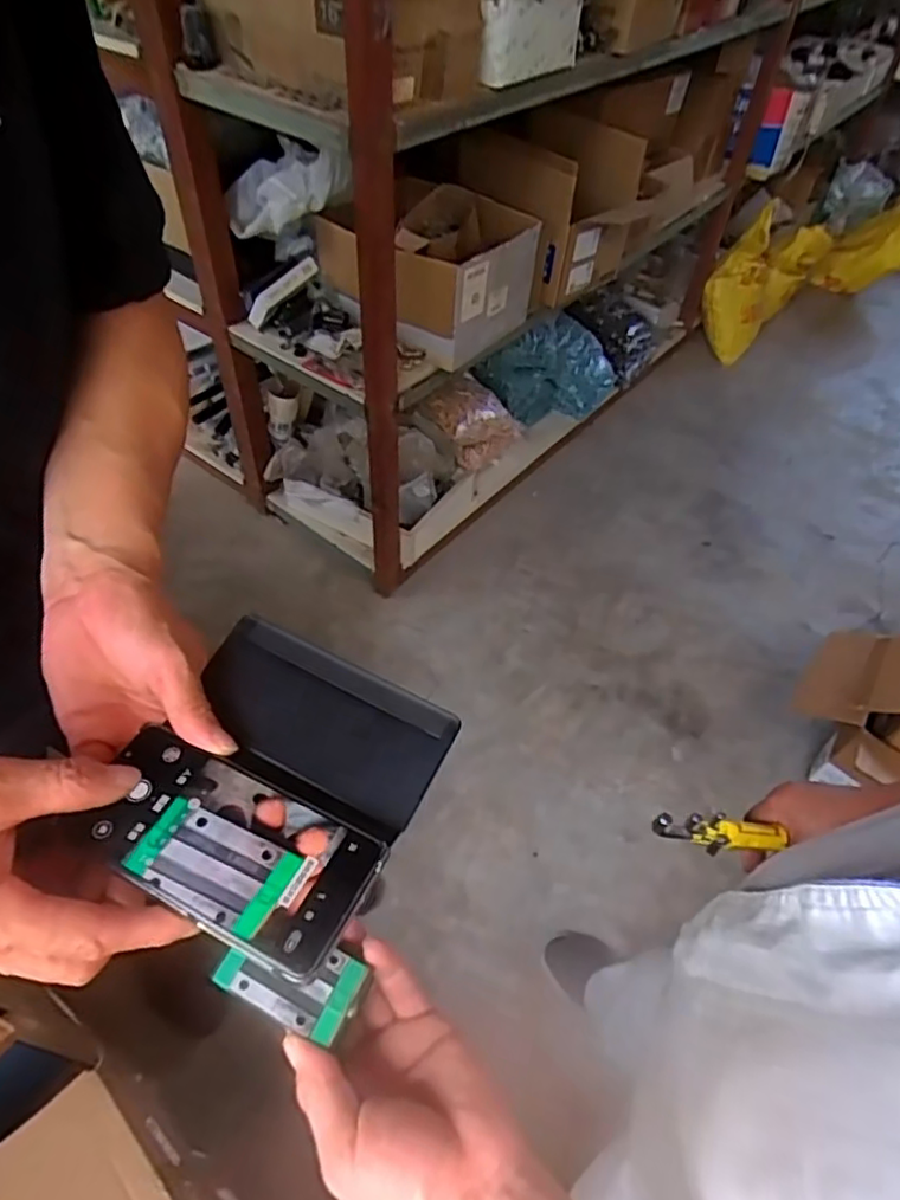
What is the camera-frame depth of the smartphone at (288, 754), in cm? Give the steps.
Edge pixels: (343, 660), (190, 919)
True size parallel to the image plane ≈ 16.4 cm
Size in pixels = √((343 − 190)² + (919 − 660)²) = 301 px
Focal length ≈ 700 px
Depth = focal length × true size / size in pixels = 700 × 16.4 / 301 = 38.1 cm
